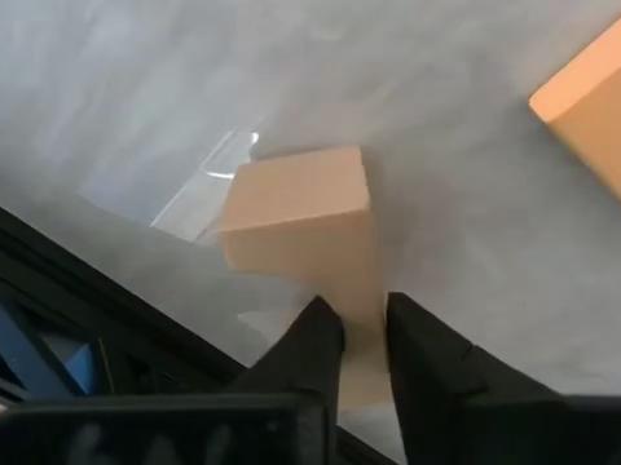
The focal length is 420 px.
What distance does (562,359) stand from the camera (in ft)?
0.472

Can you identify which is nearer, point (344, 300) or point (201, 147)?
point (344, 300)

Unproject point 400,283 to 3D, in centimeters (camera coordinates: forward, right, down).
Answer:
(13.3, 2.9, 1.6)

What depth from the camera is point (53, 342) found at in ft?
0.465

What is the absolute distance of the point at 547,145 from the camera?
0.327 ft

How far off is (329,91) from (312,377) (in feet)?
0.221

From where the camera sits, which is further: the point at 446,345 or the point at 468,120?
the point at 468,120

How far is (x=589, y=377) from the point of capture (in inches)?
5.82

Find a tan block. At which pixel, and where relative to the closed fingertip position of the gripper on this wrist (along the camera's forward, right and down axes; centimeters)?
[300,212], offset (-2.2, -1.6, -2.4)

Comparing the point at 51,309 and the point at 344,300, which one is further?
the point at 51,309

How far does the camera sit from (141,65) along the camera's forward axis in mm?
103

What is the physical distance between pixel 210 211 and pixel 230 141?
0.081 ft

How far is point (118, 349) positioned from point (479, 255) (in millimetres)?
119

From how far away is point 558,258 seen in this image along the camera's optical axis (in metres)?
0.119

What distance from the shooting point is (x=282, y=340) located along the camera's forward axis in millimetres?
76

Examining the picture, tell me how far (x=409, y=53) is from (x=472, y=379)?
0.069 meters

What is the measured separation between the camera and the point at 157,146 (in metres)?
0.116

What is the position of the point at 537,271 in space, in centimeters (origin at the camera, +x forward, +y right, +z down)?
(12.3, 6.8, 1.2)
